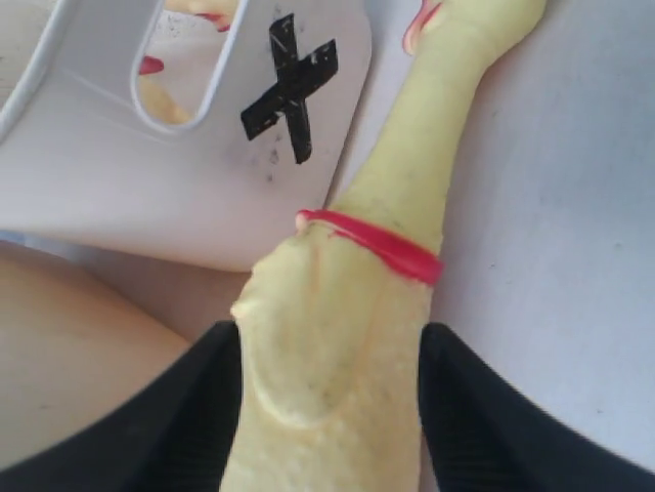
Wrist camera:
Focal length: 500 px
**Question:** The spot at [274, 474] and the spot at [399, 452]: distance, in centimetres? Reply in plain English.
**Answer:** Straight-line distance, the spot at [274, 474] to the spot at [399, 452]: 3.5 cm.

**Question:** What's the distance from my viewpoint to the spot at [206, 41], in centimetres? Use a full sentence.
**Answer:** The spot at [206, 41] has a depth from the camera of 31.8 cm.

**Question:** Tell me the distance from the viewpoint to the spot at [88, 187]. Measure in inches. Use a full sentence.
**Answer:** The z-distance from the camera to the spot at [88, 187] is 5.8 in.

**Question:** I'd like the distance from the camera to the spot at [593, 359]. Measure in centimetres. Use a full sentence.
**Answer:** The distance from the camera to the spot at [593, 359] is 16.9 cm.

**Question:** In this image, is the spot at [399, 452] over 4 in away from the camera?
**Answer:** Yep.

